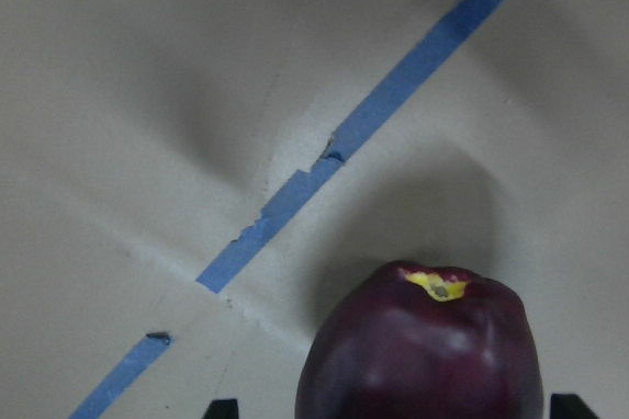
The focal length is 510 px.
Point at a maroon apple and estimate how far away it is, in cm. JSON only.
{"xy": [420, 394], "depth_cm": 14.1}
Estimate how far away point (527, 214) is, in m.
0.18
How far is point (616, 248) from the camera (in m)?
0.19
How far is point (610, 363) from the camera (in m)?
0.22
